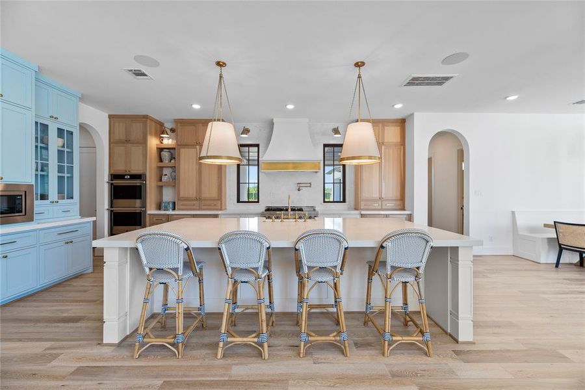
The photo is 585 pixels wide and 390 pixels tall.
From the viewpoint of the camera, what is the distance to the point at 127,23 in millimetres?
2330

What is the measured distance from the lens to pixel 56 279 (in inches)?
138

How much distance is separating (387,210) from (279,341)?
3.83m

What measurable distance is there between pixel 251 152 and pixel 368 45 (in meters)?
3.58

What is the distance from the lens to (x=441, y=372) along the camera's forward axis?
1848 millimetres

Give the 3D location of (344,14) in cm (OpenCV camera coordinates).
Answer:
(43, -149, 219)

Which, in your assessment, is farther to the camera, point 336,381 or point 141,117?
point 141,117

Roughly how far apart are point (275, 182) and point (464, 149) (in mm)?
3816

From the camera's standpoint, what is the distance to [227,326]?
2.16 m

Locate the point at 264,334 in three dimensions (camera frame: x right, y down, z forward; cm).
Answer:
(-21, 104, 199)

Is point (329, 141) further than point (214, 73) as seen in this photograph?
Yes

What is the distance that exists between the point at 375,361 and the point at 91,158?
6648 millimetres

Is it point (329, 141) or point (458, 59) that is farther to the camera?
point (329, 141)

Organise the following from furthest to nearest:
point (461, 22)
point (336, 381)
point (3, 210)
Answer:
point (3, 210) > point (461, 22) > point (336, 381)

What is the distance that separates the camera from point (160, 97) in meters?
4.16

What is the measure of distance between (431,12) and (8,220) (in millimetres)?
4677

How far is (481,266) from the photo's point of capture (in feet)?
14.5

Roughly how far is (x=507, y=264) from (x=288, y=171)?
4.20 m

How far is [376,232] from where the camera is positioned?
244 cm

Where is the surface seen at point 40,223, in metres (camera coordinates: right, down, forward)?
(-3.12, 0.36, 3.29)

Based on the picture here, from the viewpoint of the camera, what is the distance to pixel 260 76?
11.0 feet

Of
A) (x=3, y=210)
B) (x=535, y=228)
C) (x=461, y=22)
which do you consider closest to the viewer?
(x=461, y=22)

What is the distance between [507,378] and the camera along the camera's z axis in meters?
1.79
